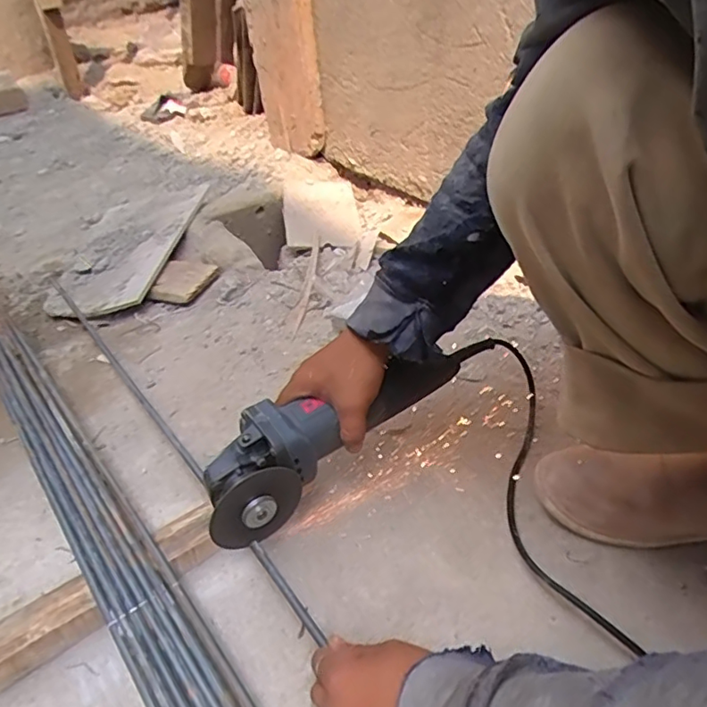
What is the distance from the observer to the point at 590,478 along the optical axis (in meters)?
0.495

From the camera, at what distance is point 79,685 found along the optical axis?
430 millimetres

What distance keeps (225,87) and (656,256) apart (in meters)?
1.781

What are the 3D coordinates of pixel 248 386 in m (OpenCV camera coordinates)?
(-0.127, 0.041, 0.692)

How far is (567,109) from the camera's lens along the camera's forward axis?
0.269 metres

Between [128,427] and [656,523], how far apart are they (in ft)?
1.764

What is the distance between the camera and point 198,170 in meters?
1.261

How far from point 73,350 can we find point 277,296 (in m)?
0.286

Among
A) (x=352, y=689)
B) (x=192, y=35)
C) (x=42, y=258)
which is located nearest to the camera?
(x=352, y=689)

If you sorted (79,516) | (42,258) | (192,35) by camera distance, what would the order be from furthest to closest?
(192,35)
(42,258)
(79,516)

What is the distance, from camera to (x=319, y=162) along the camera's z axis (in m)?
1.145

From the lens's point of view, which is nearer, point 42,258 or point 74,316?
point 74,316

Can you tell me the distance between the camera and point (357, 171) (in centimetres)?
107.3

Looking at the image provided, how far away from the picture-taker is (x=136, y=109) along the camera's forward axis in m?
1.753

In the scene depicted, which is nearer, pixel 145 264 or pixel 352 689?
pixel 352 689

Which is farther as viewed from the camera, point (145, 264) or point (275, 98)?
point (275, 98)

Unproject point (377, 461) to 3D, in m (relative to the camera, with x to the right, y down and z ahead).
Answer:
(0.024, 0.107, 0.570)

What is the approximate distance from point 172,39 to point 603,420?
248.0 centimetres

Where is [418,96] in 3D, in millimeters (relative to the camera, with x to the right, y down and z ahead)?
(101, -402, 893)

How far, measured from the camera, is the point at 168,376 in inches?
28.45

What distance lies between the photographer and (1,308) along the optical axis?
2.919 ft

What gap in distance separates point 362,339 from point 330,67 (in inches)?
27.67

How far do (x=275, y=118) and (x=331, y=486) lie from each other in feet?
2.868
